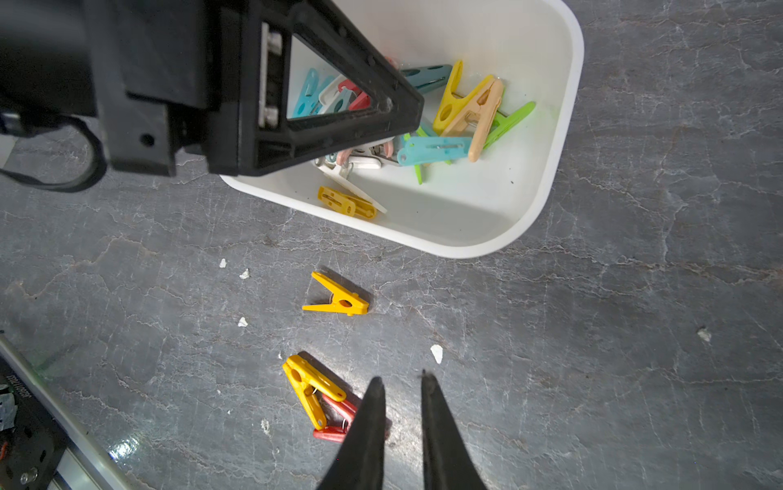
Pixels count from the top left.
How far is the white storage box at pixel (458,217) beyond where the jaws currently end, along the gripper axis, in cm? Approx. 13.9 cm
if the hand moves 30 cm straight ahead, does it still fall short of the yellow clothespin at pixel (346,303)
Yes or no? No
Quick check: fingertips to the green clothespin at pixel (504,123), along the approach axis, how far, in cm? Approx. 16.4 cm
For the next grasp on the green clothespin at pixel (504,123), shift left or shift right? Right
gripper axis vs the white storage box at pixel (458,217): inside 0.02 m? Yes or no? No
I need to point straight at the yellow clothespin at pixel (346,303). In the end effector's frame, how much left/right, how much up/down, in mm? Left 43 mm / down 59 mm
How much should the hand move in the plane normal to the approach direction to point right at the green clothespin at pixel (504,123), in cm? Right 8.0 cm / up 6.6 cm
